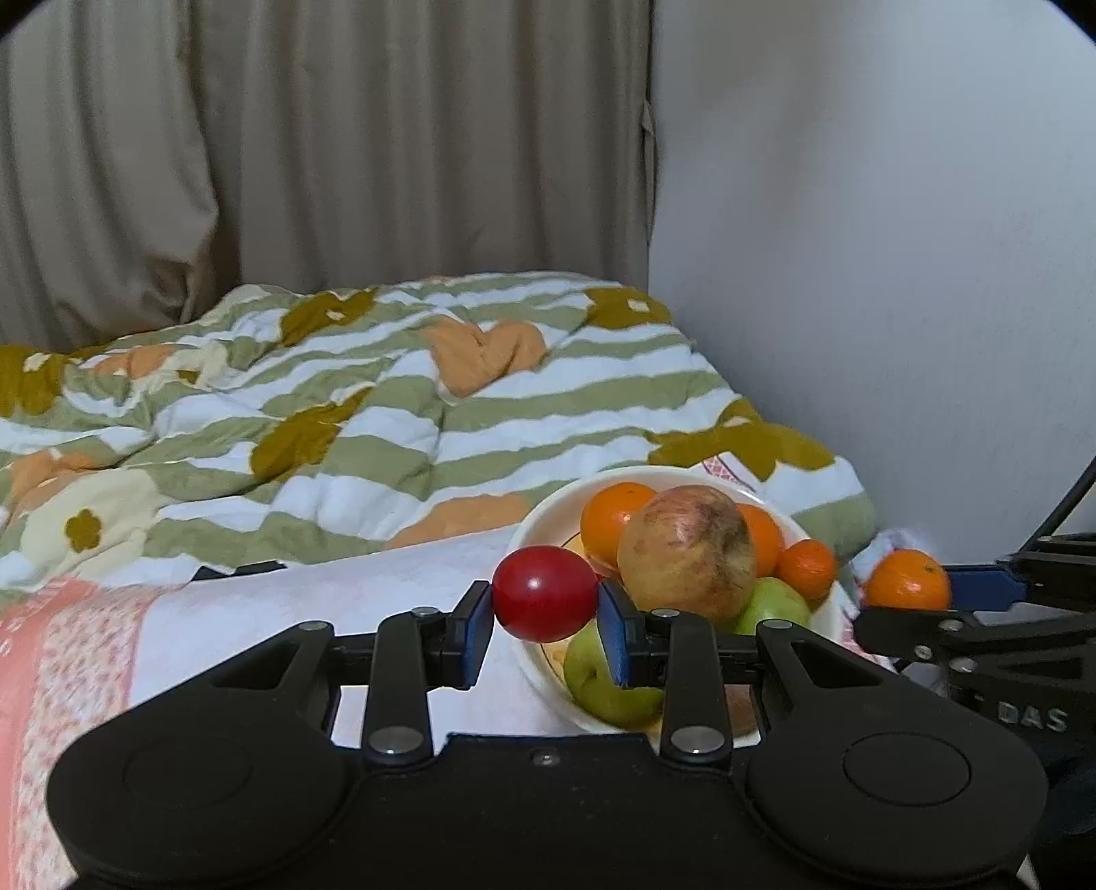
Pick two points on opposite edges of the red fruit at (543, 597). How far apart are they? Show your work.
Actual size ≈ 2.9 cm
Edges: (537, 642), (551, 546)
Apparent size = √((551 − 537)² + (642 − 546)²) = 97 px
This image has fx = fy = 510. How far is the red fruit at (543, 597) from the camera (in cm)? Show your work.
Depth = focal length × actual size ÷ apparent size = 510 × 2.9 ÷ 97 = 15.2 cm
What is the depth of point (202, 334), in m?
0.92
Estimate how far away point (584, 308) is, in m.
1.00
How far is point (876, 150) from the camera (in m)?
0.52
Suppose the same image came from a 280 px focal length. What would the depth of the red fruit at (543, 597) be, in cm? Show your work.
Depth = focal length × actual size ÷ apparent size = 280 × 2.9 ÷ 97 = 8.4 cm
